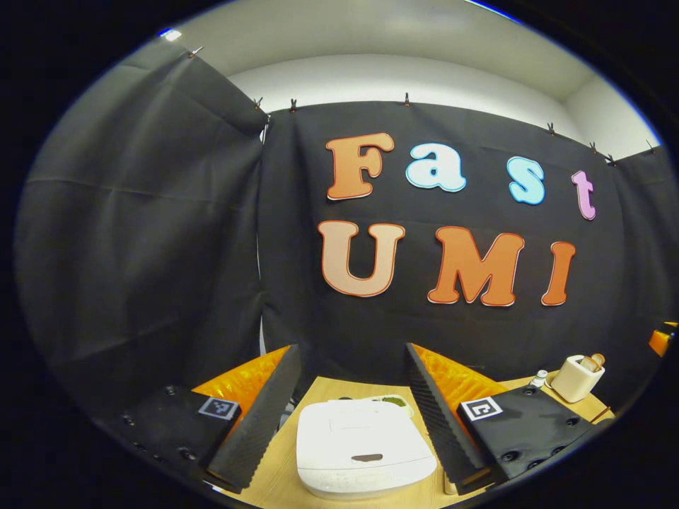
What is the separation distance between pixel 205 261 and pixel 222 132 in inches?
19.41

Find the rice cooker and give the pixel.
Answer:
(361, 449)

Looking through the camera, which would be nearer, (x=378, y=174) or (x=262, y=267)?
(x=378, y=174)

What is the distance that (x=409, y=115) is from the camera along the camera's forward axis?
707 millimetres

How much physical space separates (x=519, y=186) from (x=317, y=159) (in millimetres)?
794

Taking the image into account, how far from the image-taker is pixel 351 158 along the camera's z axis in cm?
76.9

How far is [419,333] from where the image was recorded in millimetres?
737

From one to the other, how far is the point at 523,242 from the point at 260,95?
135.8 centimetres

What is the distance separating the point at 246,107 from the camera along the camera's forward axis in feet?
2.064

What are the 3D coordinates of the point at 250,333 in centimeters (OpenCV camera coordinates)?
(-37.6, 37.3, 84.8)

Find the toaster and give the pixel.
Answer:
(576, 378)

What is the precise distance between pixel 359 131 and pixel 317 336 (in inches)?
37.57

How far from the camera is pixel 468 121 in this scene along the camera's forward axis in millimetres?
652

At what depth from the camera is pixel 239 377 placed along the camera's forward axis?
9.7cm

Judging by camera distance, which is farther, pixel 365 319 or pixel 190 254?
pixel 365 319

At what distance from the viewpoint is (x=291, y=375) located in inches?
5.07

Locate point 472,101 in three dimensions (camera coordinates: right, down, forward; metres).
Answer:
(0.579, -0.785, 0.651)

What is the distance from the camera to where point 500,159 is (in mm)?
634

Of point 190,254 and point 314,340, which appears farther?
point 314,340
